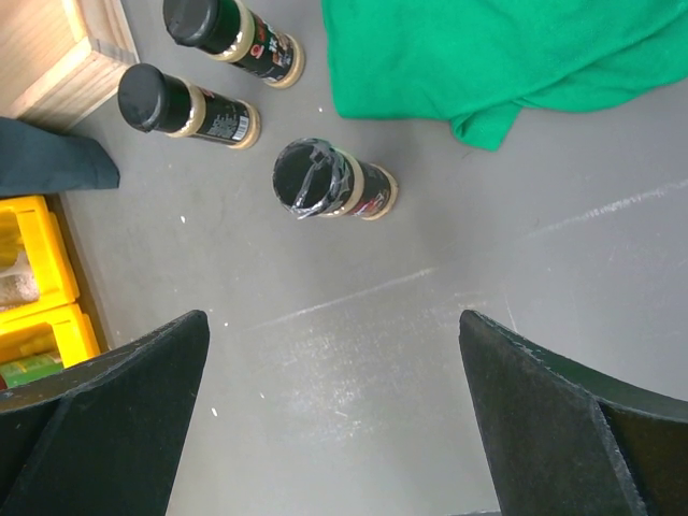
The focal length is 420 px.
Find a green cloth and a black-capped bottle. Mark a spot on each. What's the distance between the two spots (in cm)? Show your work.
Green cloth: pixel (464, 63), depth ≈ 26.3 cm
Black-capped bottle: pixel (161, 102), depth ≈ 25.7 cm
Difference in the image plane ≈ 19.0 cm
Depth difference = 26.3 − 25.7 = 0.6 cm
Straight-line distance = √(difference in the image plane² + depth difference²) = √(19.0² + 0.6²) = 19.0 cm
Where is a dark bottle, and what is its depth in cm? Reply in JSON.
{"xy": [318, 180], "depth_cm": 21.6}
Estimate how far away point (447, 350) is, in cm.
30.5
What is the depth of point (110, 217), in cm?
43.6
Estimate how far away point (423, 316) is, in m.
0.310
